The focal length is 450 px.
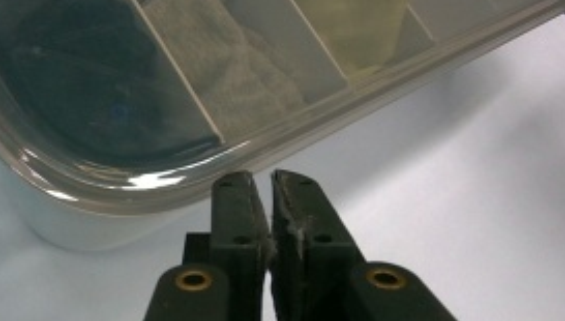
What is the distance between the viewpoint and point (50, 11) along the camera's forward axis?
12.0 centimetres

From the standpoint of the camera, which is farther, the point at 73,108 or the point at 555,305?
the point at 555,305

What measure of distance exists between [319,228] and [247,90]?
3.50 inches

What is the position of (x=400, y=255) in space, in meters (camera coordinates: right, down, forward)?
(0.059, 0.048, 0.234)

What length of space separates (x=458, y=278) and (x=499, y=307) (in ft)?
0.097

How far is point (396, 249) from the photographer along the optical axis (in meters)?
0.234

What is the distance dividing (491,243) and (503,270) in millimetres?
16

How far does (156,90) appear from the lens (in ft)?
0.443

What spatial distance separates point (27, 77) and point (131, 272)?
8.8 cm

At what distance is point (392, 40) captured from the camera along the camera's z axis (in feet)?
0.675

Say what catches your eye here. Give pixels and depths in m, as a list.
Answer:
- pale yellow cloth (346, 1): 0.193 m
- grey cloth (222, 52): 0.163 m
- dark blue cloth (67, 63): 0.120 m

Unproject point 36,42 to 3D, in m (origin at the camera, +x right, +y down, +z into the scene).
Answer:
(-0.067, -0.032, 0.115)

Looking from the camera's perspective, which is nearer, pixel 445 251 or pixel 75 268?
pixel 75 268

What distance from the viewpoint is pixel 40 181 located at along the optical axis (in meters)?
0.073

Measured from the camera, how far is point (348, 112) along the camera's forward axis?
5.53 inches

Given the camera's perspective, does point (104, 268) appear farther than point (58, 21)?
Yes

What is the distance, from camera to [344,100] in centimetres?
14.1

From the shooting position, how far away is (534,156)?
0.323 m
